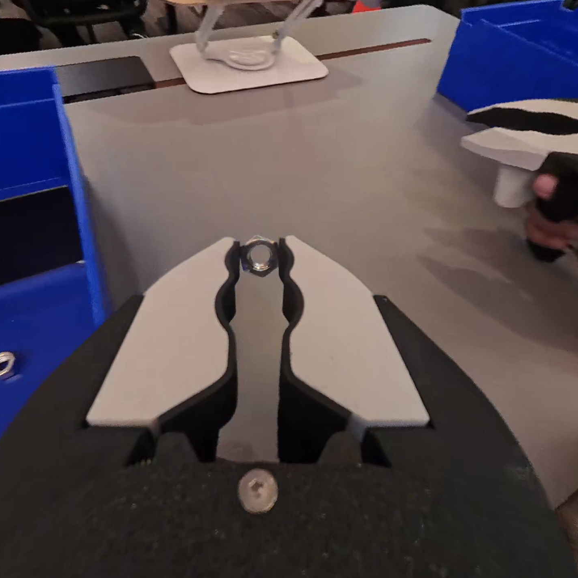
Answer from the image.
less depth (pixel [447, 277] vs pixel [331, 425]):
Pixel [331, 425].
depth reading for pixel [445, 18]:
70cm.
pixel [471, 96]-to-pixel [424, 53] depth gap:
12cm.
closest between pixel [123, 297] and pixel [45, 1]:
Pixel [123, 297].
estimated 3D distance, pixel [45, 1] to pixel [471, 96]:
166cm.
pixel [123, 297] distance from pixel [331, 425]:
24cm.
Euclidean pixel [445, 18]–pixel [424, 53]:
22cm.
